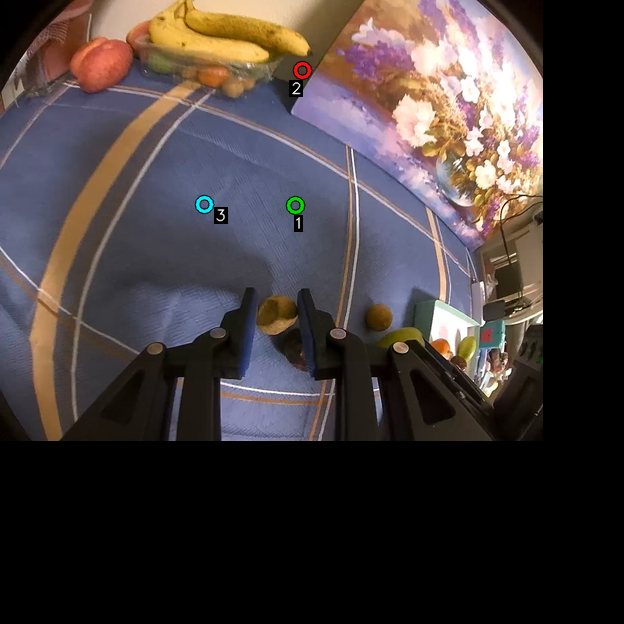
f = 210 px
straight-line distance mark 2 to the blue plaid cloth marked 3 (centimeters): 27
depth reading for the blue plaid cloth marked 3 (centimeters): 15
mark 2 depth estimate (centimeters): 24
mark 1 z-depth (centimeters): 18
